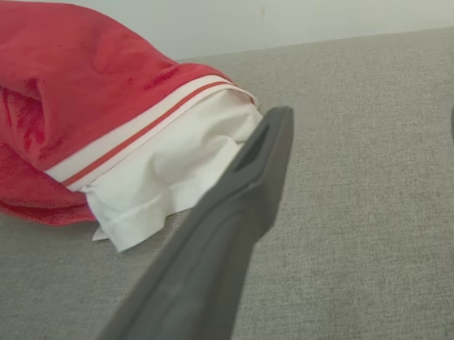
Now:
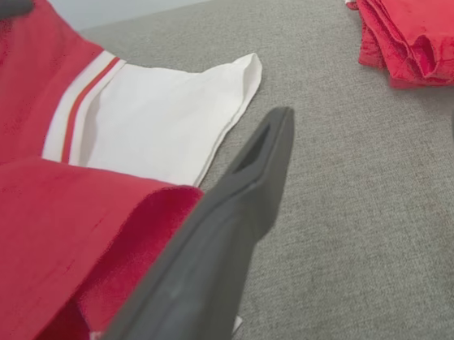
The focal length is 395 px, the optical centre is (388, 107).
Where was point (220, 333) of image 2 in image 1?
on the gripper
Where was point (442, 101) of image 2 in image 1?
out of view
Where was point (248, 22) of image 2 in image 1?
[364, 68]
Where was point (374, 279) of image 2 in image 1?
out of view
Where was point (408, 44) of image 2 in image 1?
out of view
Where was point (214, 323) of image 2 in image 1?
on the gripper
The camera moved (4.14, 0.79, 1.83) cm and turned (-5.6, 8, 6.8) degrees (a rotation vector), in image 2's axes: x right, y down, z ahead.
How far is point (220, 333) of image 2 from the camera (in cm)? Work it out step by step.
Match in image 1: it moves with the camera, so can't triangulate
Estimated depth ≈ 6.5 cm
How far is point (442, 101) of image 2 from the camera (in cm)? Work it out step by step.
Match in image 1: out of view, so can't triangulate
Estimated depth ≈ 23.6 cm
